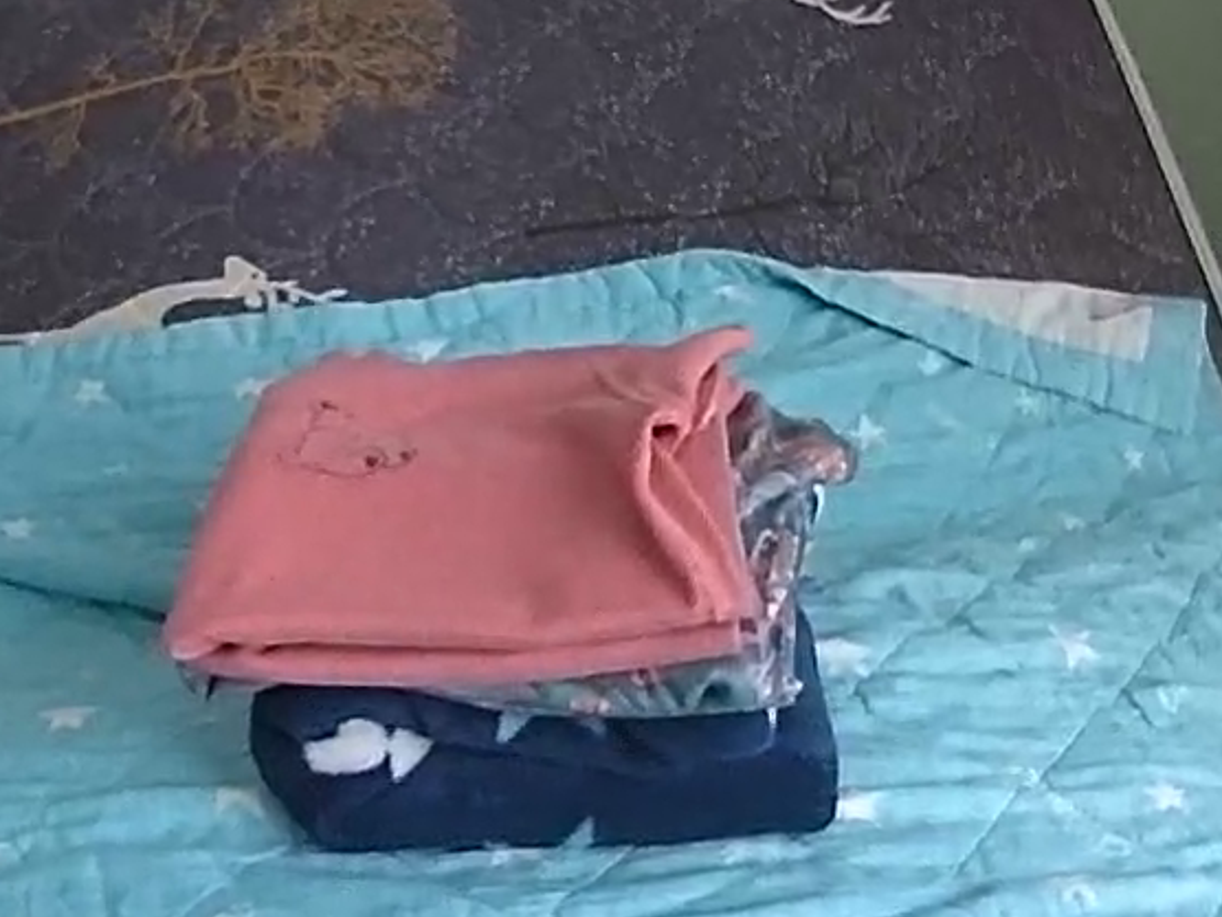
**Is the width of the pink garment @ 541,511 under 9 cm?**
No.

**Considering only the image's vertical axis, to reach the navy garment @ 407,770, which way does the pink garment @ 541,511 need to move?**
down

**If the camera stays put, does the navy garment @ 407,770 need to go right or left to end up horizontally centred?**
right

